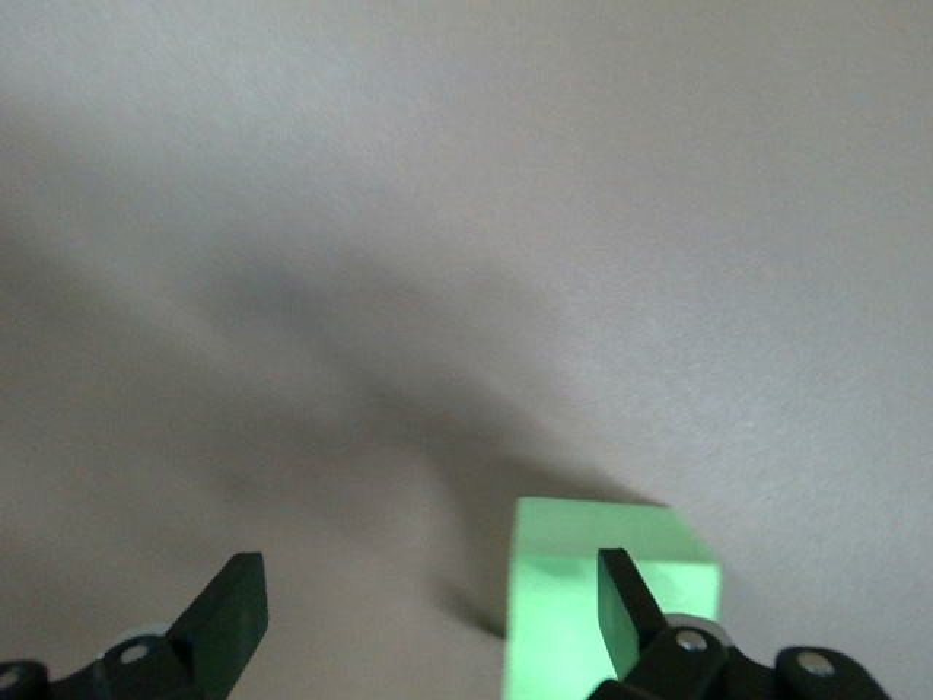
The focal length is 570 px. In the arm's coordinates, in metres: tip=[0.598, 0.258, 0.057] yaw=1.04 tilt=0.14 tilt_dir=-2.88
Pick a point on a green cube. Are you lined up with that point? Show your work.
Green cube: pixel (557, 619)
Where the gripper would land: (456, 500)
Error right in the picture ~ 0.036 m
Error up in the picture ~ -0.018 m
Picture right, in the arm's axes = (cos(yaw), sin(yaw)) = (cos(1.04), sin(1.04)) = (0.506, 0.862)
Picture up, in the arm's axes = (-sin(yaw), cos(yaw)) = (-0.862, 0.506)
Move = error right * picture right + error up * picture up = 0.036 * (0.506, 0.862) + (-0.018) * (-0.862, 0.506) = (0.034, 0.022) m
New position = tip + move = (0.598, 0.258) + (0.034, 0.022) = (0.632, 0.280) m
Length of the move = sqrt(0.034**2 + 0.022**2) = 0.040 m
Lined up (within 0.02 m)? 0.040 >= 0.02, so no
